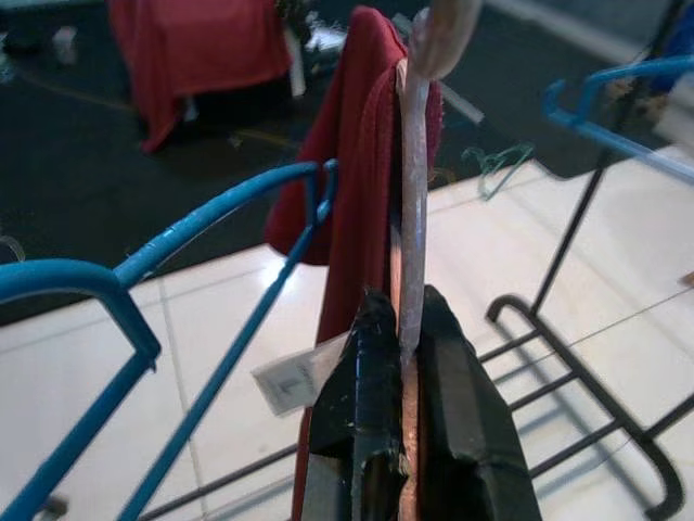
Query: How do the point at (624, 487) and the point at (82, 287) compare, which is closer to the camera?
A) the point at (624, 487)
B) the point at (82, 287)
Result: B
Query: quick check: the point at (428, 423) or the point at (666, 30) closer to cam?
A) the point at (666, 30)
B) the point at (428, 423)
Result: B
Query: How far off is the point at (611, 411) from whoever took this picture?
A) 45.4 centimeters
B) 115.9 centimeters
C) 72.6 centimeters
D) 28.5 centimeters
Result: C
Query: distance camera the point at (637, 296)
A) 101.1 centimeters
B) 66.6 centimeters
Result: A
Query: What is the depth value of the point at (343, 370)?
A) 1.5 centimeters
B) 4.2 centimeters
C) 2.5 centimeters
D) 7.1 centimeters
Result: D
